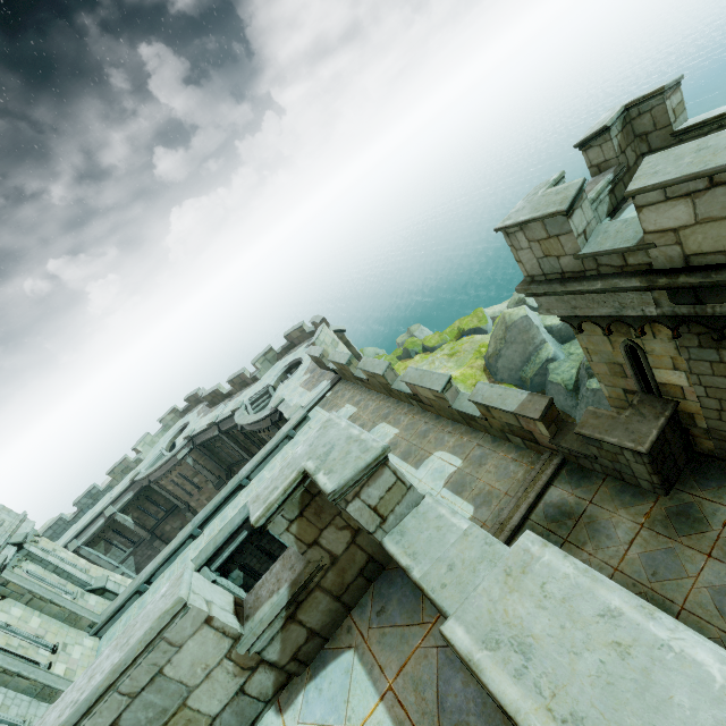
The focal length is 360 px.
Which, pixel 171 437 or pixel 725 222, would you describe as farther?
pixel 171 437

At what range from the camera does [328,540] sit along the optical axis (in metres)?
3.74

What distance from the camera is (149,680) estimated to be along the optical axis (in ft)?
10.4

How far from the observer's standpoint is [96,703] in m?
3.01

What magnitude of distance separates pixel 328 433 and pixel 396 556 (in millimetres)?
1350

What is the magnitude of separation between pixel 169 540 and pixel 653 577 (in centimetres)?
3867

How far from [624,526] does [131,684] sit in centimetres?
823

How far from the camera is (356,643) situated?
3.67 meters

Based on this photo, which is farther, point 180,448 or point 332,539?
point 180,448

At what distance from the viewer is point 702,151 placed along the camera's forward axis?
404cm

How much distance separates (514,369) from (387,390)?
1487 cm

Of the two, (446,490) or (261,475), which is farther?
(261,475)

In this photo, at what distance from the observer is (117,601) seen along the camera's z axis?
17.1 meters

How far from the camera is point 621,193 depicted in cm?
696

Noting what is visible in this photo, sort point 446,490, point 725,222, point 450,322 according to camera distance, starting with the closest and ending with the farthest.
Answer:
point 725,222
point 446,490
point 450,322

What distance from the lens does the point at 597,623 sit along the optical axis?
1441 millimetres

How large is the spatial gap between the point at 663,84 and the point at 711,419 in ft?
19.5

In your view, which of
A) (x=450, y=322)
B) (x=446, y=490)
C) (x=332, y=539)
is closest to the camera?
(x=332, y=539)

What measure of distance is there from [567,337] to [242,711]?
28703 mm

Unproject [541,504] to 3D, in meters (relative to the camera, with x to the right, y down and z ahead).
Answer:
(4.18, 3.31, 8.50)

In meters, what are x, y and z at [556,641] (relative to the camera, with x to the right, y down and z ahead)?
(0.77, 1.12, 1.45)

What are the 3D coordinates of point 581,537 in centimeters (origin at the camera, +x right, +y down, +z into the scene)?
(451, 360, 750)

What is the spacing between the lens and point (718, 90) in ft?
234
